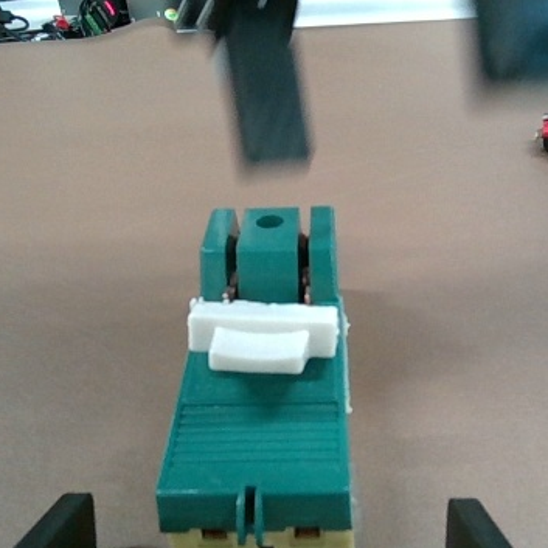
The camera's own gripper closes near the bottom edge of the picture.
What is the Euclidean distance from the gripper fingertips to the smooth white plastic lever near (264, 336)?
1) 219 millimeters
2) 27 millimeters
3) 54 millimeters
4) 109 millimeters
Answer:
3
